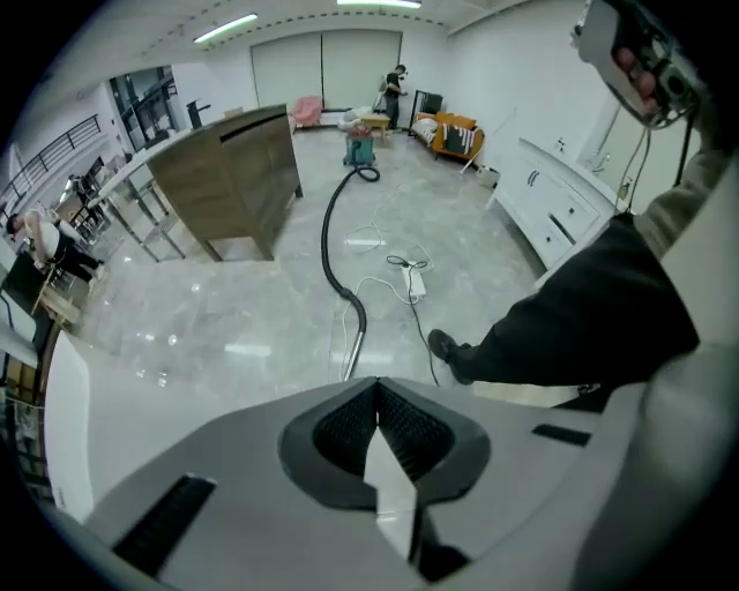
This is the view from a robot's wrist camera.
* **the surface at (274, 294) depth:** 845 mm
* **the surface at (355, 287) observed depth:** 897 mm
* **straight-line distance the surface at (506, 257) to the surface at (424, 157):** 2161 mm
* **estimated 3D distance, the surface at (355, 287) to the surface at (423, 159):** 2476 mm
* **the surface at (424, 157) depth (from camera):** 2238 mm
